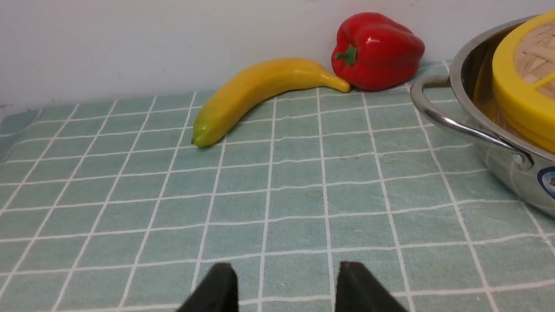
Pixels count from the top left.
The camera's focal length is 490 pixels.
- depth reading for pixel [443, 26]: 49.7 cm
- pixel [104, 126] depth estimate: 48.4 cm
- d(pixel [64, 77], pixel [104, 126]): 7.9 cm
